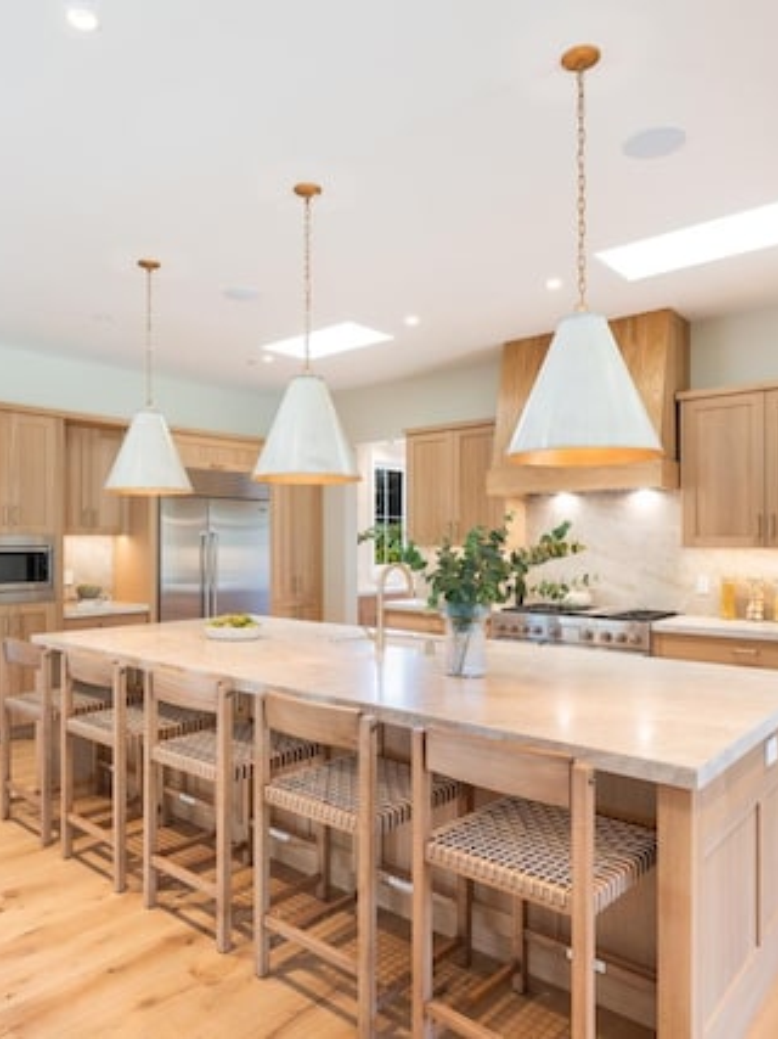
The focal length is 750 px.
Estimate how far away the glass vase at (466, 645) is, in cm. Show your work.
Endpoints: (465, 604), (465, 677)
Real size ≈ 25.1 cm
Size in the image = 677 - 604 = 73 px
Depth = focal length * real size / size in the image = 750 * 25.1 / 73 = 257.9 cm
